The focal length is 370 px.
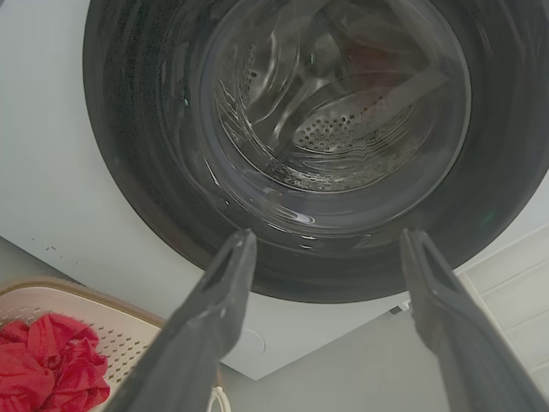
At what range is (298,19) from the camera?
1.330 feet

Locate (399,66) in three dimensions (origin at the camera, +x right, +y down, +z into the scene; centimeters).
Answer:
(14.1, -16.0, 40.9)

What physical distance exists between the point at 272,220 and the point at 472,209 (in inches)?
10.27

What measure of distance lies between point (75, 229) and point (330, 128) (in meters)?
0.377

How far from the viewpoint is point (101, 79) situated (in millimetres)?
400

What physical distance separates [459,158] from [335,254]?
0.668 ft

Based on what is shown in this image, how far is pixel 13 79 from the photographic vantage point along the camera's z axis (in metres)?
0.446

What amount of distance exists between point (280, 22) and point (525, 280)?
6.125ft

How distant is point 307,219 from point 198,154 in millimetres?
169

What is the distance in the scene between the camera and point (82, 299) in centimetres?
48.2

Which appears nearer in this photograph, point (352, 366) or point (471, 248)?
point (471, 248)

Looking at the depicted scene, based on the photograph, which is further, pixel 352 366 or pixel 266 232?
pixel 352 366

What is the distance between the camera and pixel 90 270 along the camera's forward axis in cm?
59.8

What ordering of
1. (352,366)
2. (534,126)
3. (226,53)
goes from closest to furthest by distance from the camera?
(534,126), (226,53), (352,366)

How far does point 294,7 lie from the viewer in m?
0.394

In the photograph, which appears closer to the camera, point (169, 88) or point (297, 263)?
point (169, 88)

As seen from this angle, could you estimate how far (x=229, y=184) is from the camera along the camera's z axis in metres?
0.501

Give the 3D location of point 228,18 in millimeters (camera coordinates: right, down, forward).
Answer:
(-46, -193, 397)

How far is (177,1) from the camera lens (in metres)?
0.365

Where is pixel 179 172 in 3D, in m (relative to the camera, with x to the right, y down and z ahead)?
(-0.110, -0.039, 0.463)

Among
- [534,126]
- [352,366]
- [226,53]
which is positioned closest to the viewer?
[534,126]

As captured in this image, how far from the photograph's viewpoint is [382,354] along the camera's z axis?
3.920 ft

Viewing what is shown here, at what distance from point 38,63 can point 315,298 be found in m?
0.426
